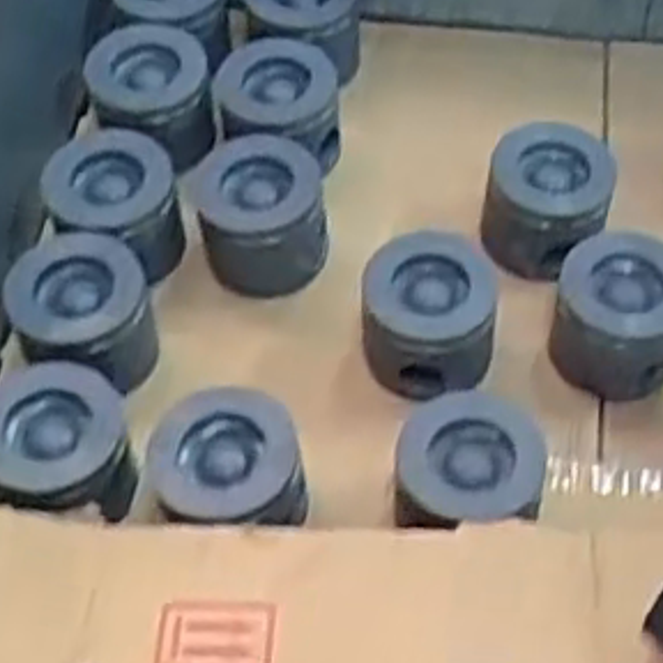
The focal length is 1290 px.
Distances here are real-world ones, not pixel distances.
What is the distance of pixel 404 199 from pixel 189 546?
0.484 meters

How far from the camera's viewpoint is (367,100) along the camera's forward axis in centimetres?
110.1

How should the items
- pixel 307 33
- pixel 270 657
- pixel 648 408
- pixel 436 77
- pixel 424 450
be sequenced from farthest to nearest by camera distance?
pixel 436 77 → pixel 307 33 → pixel 648 408 → pixel 424 450 → pixel 270 657

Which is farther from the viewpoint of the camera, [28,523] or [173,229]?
[173,229]

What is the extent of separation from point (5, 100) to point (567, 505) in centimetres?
53.1

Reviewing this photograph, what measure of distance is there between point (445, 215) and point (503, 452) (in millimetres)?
394

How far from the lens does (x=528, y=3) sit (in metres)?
1.123

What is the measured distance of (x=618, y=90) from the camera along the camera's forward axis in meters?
1.102

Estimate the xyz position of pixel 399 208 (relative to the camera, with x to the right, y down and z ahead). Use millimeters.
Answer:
(60, -108, 1132)

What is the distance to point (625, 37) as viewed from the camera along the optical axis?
44.74 inches

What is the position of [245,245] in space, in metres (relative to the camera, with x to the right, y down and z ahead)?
(-0.060, -0.061, 0.915)

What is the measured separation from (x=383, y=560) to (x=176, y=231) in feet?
1.101

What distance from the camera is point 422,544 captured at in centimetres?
72.6

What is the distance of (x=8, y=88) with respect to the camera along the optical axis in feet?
3.350

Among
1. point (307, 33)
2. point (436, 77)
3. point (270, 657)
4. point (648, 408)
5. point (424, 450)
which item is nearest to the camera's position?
point (270, 657)

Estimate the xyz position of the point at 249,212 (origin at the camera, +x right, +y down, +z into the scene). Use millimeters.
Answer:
(-56, -82, 901)

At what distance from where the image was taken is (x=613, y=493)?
823 mm

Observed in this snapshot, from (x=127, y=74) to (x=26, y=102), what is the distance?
10.4 centimetres

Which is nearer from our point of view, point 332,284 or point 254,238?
point 254,238

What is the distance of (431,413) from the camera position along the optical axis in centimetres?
77.9

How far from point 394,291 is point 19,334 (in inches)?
9.64

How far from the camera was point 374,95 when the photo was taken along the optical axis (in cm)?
110.3

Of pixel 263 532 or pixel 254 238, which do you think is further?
pixel 254 238
